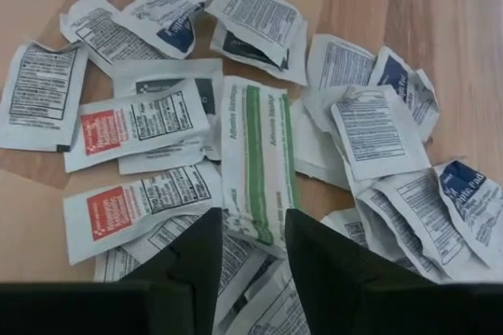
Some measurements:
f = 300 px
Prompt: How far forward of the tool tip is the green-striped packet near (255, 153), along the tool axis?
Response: 3.7 cm.

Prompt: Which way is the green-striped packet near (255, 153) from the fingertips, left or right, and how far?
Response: Right by 0.3 cm.

